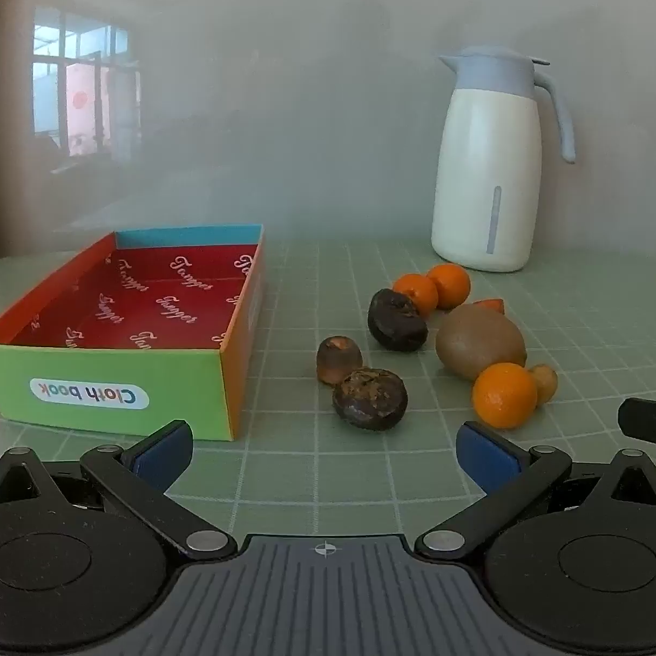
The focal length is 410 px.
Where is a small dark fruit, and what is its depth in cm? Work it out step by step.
Position in the image: (339, 357)
Edges: (316, 372), (356, 344)
Size in the image = √((356 − 316)² + (372 − 344)²) = 49 px
Physical size ≈ 3.0 cm
Depth = focal length × physical size / size in the image = 410 × 3.0 / 49 = 25.1 cm
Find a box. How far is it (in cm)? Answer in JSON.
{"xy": [135, 337], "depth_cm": 29.8}
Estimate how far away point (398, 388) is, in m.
0.22
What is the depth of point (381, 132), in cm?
48.9
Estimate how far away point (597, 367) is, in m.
0.27
